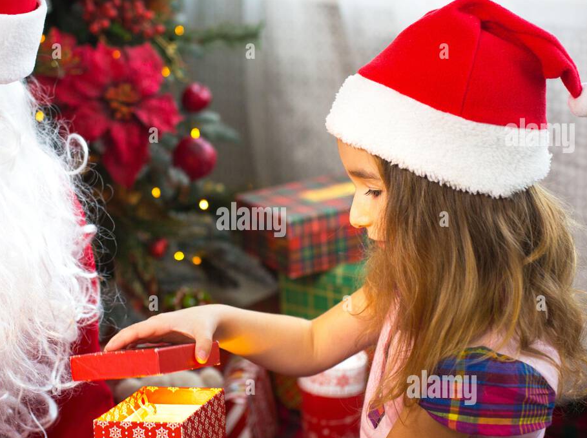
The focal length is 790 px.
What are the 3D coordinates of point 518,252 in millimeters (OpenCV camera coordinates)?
(268, 40, 954)

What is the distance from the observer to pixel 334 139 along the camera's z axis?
7.46 feet

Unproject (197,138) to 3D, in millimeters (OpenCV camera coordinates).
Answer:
(-218, -183, 1789)

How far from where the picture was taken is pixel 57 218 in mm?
1150

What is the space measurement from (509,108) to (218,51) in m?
1.83

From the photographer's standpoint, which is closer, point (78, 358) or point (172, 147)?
point (78, 358)

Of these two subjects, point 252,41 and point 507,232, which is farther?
point 252,41

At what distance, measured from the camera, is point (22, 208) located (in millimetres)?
1078

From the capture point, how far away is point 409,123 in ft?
2.99

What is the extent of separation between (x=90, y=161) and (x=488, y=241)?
910 millimetres

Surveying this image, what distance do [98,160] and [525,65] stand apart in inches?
38.8

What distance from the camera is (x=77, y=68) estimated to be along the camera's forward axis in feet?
5.10

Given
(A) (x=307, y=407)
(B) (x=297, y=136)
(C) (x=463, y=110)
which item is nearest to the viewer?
(C) (x=463, y=110)

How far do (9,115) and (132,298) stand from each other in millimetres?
764

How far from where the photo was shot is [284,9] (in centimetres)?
235

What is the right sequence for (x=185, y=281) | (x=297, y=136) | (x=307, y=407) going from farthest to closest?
(x=297, y=136) > (x=185, y=281) > (x=307, y=407)

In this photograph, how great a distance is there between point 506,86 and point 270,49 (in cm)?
161

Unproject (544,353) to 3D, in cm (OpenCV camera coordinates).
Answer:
(30, 16, 97)

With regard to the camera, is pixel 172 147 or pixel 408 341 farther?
pixel 172 147

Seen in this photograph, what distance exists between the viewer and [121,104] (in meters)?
1.57

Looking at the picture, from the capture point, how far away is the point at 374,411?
3.52 ft

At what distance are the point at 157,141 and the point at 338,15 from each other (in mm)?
811

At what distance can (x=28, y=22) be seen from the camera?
98cm
